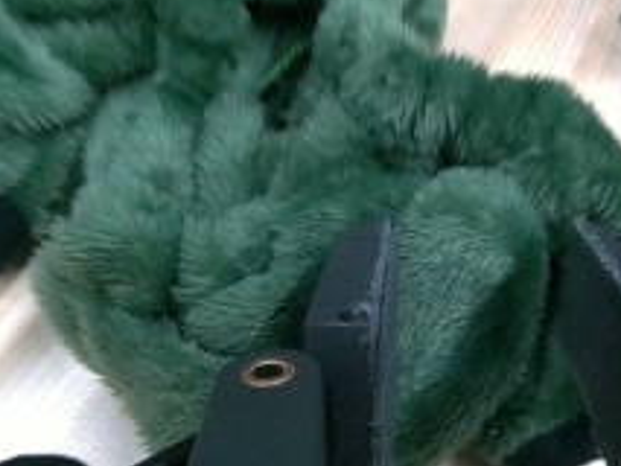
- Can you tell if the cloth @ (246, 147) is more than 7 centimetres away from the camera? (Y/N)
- Y
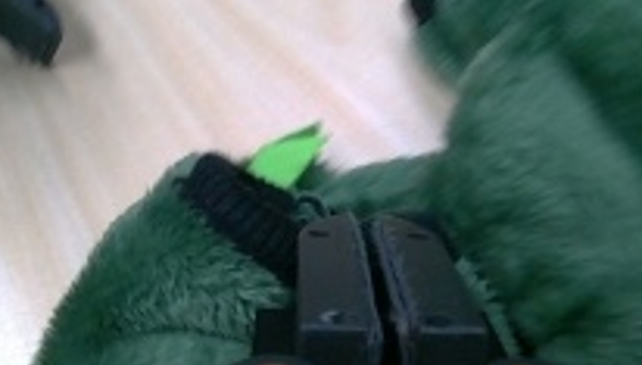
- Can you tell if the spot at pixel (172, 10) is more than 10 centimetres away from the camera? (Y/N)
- Y
